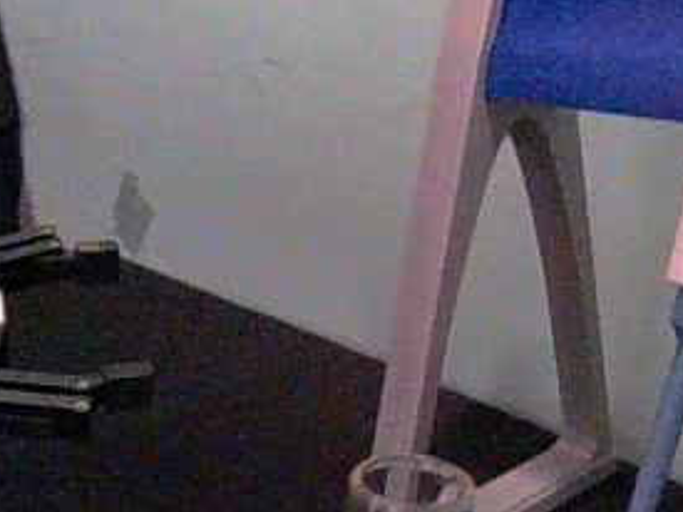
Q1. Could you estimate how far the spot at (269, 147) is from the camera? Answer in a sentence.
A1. The spot at (269, 147) is at a depth of 0.698 metres.

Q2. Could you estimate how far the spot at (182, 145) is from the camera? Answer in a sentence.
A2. The spot at (182, 145) is at a depth of 0.781 metres.

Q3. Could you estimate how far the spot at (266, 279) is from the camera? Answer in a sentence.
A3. The spot at (266, 279) is at a depth of 0.741 metres.

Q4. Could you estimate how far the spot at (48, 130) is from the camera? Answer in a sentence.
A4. The spot at (48, 130) is at a depth of 0.945 metres.

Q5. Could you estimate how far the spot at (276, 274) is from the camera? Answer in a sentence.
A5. The spot at (276, 274) is at a depth of 0.731 metres.

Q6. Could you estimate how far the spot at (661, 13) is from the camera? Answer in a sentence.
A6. The spot at (661, 13) is at a depth of 0.323 metres.

